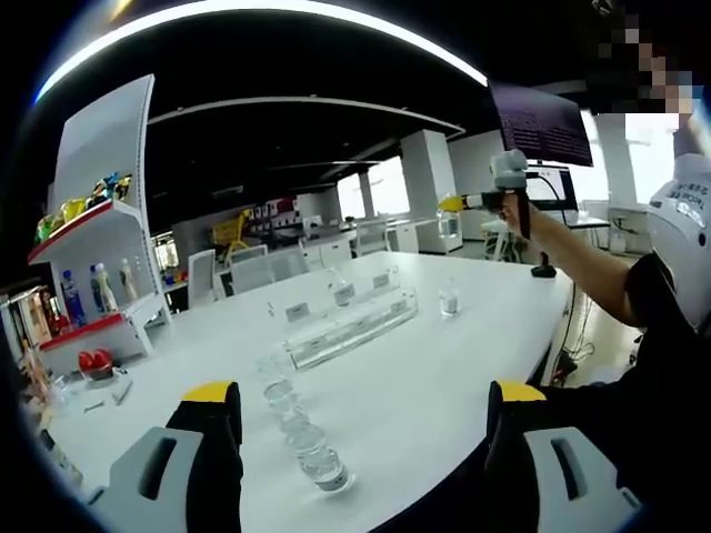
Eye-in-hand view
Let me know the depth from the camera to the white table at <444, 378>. roughly 34.2 cm
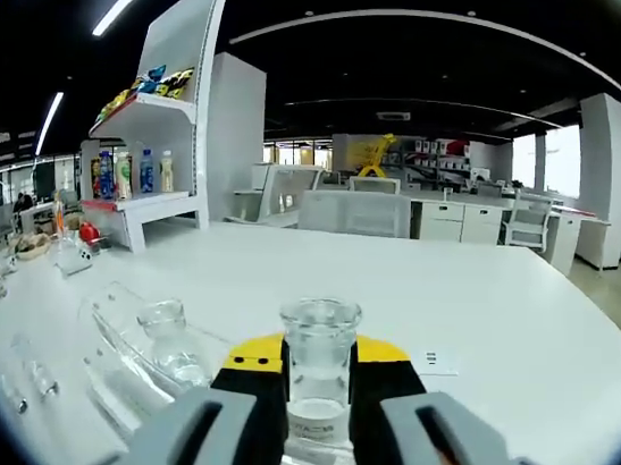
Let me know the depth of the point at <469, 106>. roughly 360.2 cm
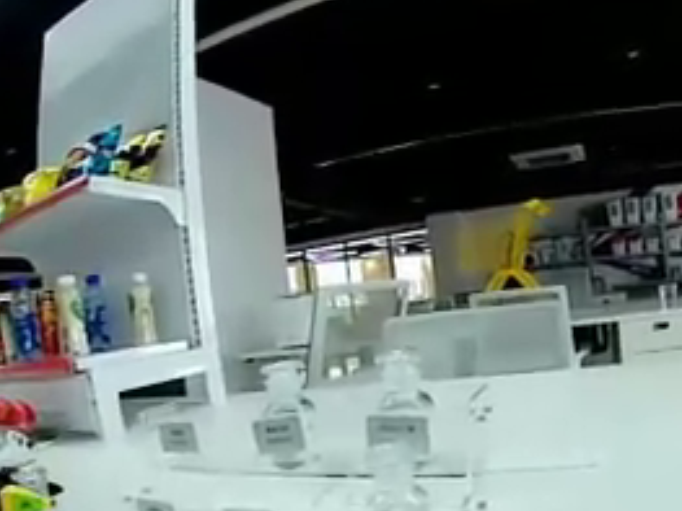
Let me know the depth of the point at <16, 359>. roughly 117.9 cm
